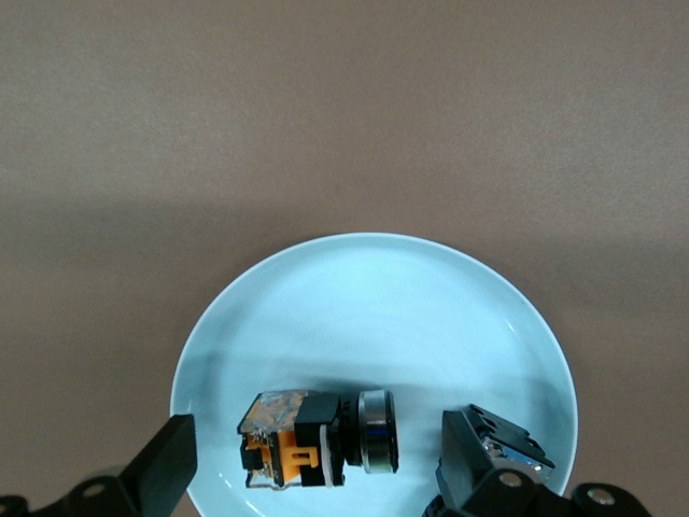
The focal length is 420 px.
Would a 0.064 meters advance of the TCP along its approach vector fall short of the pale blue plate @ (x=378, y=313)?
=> No
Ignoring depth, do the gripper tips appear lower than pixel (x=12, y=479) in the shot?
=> No
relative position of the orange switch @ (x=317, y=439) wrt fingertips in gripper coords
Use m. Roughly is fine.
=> 0.00 meters to the left; 0.01 meters down; 0.01 meters forward
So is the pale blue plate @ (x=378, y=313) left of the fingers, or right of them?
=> Right
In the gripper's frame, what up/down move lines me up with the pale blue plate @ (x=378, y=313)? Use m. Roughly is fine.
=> 0.04 meters up
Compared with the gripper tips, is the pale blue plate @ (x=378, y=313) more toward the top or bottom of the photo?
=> Top
